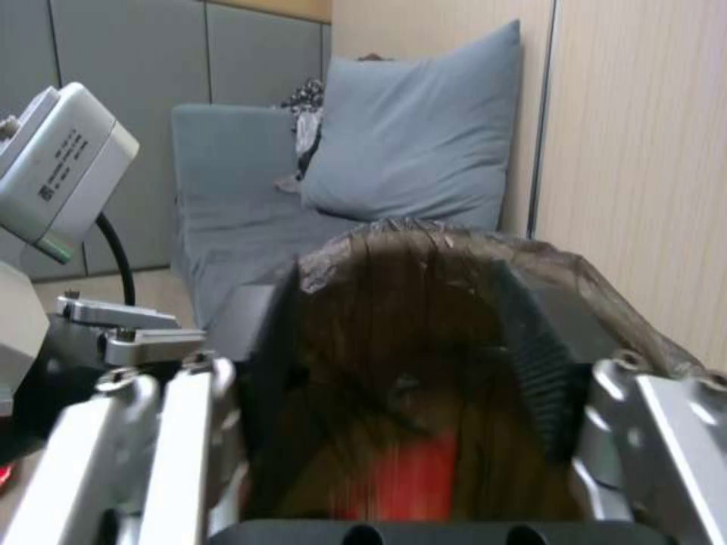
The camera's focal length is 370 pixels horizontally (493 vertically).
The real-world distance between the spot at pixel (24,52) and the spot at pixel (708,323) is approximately 199.9 centimeters.
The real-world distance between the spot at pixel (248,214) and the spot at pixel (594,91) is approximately 87.6 centimeters.
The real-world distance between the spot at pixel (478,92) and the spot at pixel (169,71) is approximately 127.2 centimeters.
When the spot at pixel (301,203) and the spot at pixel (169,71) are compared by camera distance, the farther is the spot at pixel (169,71).
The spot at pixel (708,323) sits 66.1 centimeters from the camera.
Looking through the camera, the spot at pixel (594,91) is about 78.7 centimeters away.
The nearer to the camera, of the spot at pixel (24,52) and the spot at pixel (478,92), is the spot at pixel (478,92).
